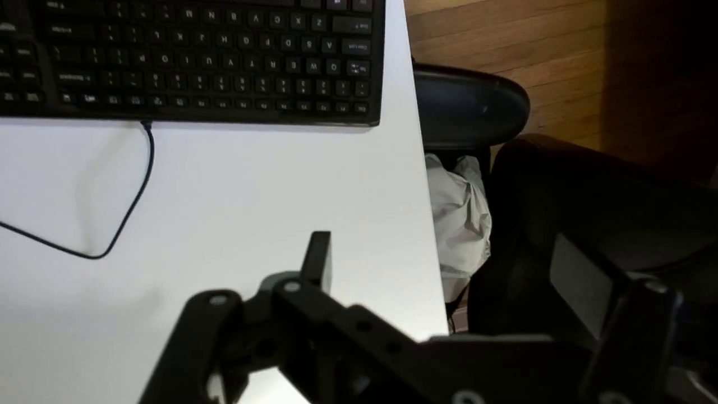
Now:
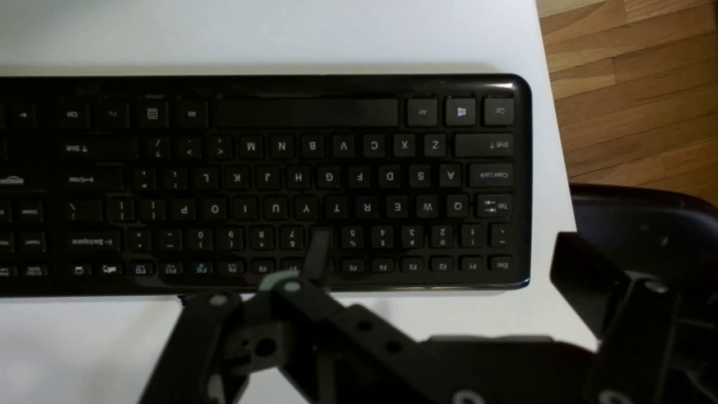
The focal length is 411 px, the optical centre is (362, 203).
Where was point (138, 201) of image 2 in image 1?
[107, 49]
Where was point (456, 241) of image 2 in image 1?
[332, 91]
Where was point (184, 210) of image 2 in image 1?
[142, 58]
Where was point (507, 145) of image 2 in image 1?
[367, 26]
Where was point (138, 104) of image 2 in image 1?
out of view
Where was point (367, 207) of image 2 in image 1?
[272, 64]
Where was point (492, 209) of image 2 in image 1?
[356, 70]
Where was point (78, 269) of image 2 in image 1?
[66, 97]
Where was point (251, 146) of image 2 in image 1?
[189, 13]
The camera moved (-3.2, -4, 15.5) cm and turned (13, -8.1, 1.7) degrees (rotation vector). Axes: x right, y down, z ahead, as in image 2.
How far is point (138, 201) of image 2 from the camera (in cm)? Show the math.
In image 1: (107, 49)
Lens distortion: small
Without the rotation = (107, 49) rotated by (-13, 8.1, -1.7) degrees = (189, 161)
Disparity in x = 189 - 138 = 51 px
Pixels from centre = 189 - 362 = -173 px
Depth = (focal length × move right - pixels from centre × move ahead) / disparity = (411 × (-3.2) - (-173) × 15.5) / 51 = (-1315.2 - (-2681.5)) / 51 = 1366.3 / 51 = 26.8 cm
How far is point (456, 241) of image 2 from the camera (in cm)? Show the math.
In image 1: (332, 91)
Lens distortion: small
Without the rotation = (332, 91) rotated by (-13, 8.1, -1.7) degrees = (389, 187)
Disparity in x = 389 - 456 = -67 px
Pixels from centre = 389 - 362 = 27 px
Depth = (focal length × move right - pixels from centre × move ahead) / disparity = (411 × (-3.2) - 27 × 15.5) / (-67) = (-1315.2 - 418.5) / (-67) = -1733.7 / (-67) = 25.9 cm
